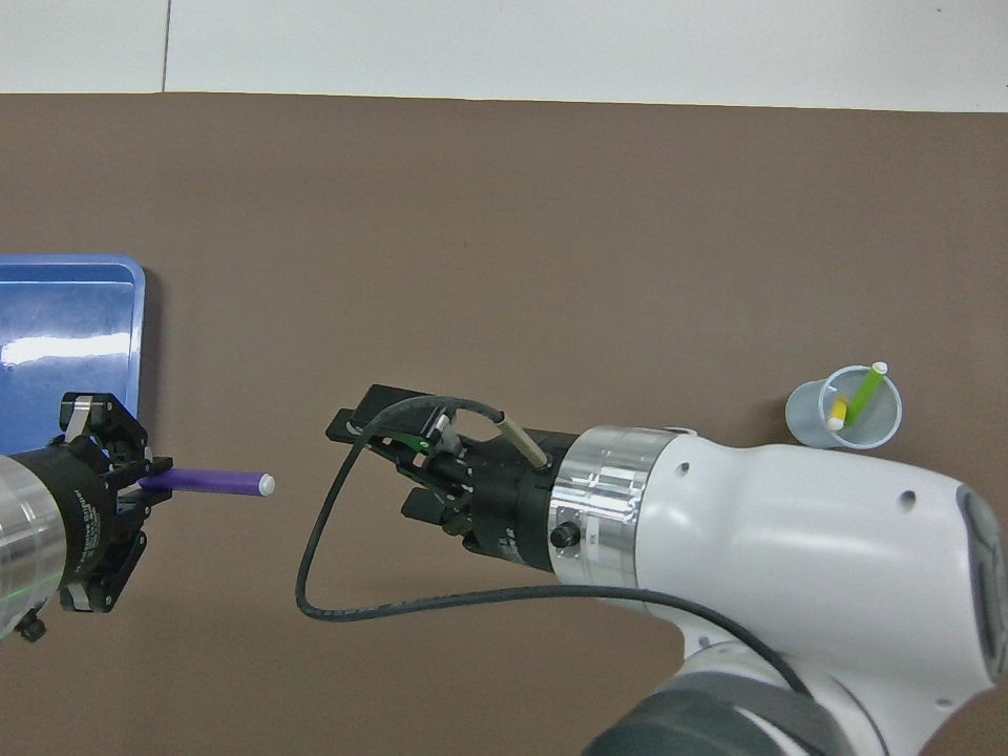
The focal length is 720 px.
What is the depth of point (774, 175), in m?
0.929
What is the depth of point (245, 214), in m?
0.905
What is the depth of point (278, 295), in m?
0.896
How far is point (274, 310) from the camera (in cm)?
89.3
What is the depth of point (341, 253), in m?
0.900
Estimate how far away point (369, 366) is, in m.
0.885
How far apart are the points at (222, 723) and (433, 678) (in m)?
0.245
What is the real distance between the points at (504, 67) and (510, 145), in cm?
10.6
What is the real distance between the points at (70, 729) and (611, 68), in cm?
103.3
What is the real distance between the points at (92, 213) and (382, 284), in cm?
37.2
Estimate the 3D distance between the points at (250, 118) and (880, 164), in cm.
81.5
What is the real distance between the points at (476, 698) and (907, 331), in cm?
68.9
